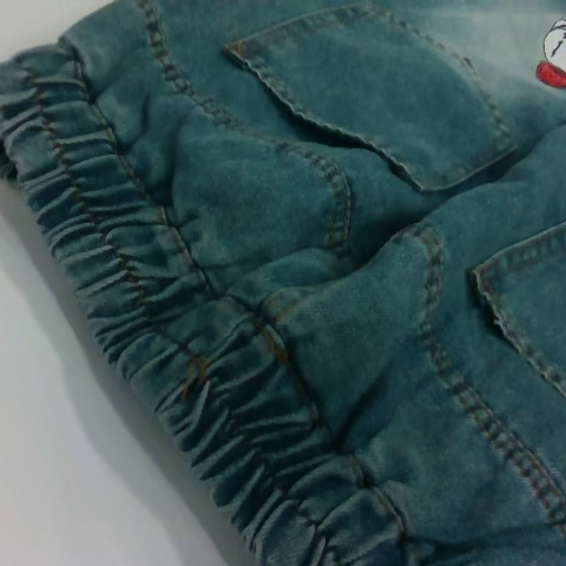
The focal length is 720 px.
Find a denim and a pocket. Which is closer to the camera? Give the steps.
Denim: at (326, 217), depth ≈ 27.2 cm
Pocket: at (351, 70), depth ≈ 34.3 cm
Depths: 27.2 < 34.3
Closer: denim
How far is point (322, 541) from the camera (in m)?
0.208
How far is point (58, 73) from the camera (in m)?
0.258
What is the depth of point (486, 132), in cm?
34.9
